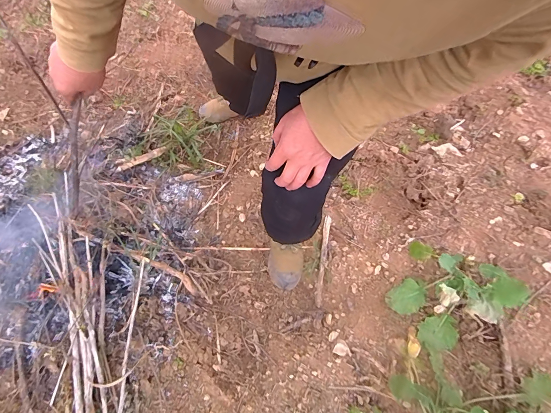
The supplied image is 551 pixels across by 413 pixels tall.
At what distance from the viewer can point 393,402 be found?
711mm

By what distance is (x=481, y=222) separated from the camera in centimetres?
85.3

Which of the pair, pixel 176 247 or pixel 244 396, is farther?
pixel 176 247

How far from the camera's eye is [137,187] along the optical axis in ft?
3.219

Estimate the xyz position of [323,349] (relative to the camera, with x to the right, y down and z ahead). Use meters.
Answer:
(0.109, 0.335, 0.759)

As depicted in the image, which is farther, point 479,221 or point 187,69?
point 187,69

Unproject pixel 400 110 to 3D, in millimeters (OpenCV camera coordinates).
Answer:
(148, -116, 401)

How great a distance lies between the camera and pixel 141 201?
95.5 cm

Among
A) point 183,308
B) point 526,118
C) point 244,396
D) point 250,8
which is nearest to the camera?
point 250,8

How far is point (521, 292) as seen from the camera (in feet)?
2.194

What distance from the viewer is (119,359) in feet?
2.391

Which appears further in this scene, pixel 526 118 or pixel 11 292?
pixel 526 118

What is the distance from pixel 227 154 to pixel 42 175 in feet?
1.905

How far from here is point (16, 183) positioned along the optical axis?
3.183ft

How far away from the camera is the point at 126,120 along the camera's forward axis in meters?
1.122

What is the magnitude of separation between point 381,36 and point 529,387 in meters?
0.794

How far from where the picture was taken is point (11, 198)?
937mm

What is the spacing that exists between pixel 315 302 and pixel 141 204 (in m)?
0.590

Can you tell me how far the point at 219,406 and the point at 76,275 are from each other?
18.47 inches

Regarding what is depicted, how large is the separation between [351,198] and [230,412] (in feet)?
2.060

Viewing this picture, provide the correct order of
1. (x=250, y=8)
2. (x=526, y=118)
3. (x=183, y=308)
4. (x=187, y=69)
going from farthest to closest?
(x=187, y=69)
(x=526, y=118)
(x=183, y=308)
(x=250, y=8)

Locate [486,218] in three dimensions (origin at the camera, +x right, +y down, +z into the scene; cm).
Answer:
(52.2, 3.1, 85.6)

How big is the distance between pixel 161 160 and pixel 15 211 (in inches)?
18.19
